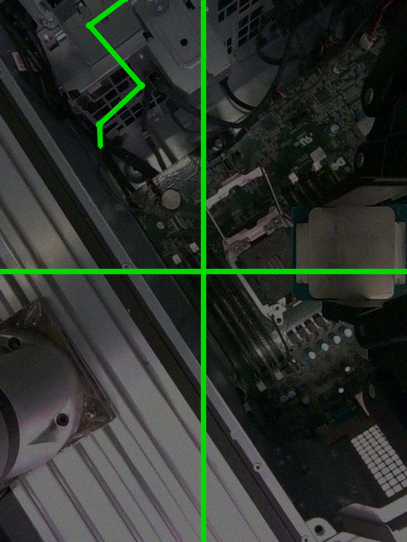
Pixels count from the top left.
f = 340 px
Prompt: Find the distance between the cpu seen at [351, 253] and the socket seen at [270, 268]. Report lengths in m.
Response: The distance is about 0.179m.

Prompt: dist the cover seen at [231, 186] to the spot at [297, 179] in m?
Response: About 0.064m, straight-line.

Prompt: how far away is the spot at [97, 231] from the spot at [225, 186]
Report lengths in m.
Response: Close to 0.175m.

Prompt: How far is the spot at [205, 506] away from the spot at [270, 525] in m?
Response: I'd say 0.213m.

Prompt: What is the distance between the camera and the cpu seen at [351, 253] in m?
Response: 0.154m from the camera.

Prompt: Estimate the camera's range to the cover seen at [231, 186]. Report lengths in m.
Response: Depth: 0.338m.

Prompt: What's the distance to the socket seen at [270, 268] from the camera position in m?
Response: Somewhere near 0.333m.

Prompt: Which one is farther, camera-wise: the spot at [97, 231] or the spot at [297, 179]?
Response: That's the spot at [297, 179].

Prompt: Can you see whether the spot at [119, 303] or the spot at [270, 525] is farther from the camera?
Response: The spot at [119, 303] is farther.

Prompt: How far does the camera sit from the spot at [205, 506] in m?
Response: Its depth is about 0.367m.

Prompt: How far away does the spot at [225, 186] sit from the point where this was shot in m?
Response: Looks like 0.337m.

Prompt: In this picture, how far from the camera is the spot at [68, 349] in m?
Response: Around 0.367m.

